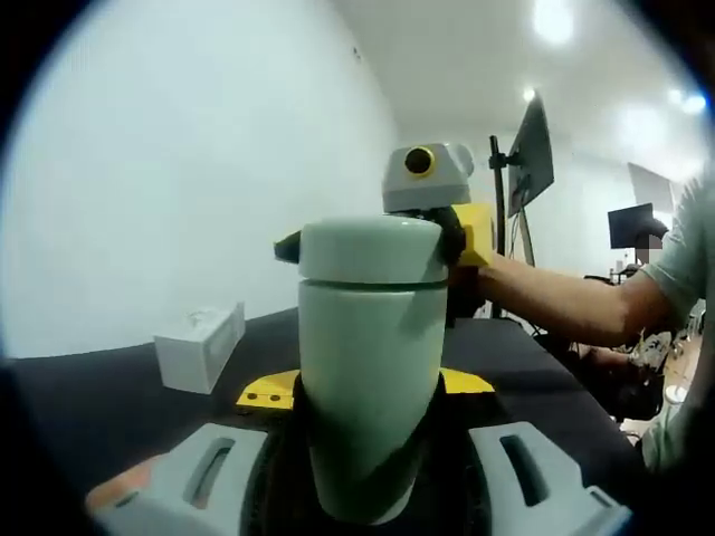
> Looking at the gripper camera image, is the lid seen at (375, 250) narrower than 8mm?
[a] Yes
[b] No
b
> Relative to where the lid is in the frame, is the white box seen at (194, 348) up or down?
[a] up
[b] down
b
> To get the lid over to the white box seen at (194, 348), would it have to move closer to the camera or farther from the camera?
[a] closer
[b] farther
b
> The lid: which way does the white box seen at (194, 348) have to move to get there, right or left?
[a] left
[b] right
b
